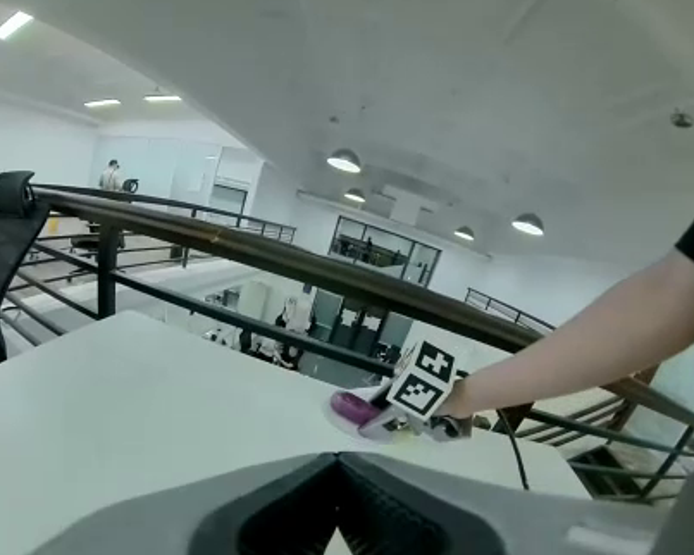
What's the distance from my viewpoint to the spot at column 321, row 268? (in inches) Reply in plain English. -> 24.8 in.
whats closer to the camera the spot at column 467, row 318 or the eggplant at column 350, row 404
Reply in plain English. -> The eggplant at column 350, row 404 is the nearer one.
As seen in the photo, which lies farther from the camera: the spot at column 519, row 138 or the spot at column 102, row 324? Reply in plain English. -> The spot at column 519, row 138, it's more distant.
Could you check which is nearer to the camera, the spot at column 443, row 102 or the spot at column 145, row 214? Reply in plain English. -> The nearer one is the spot at column 145, row 214.
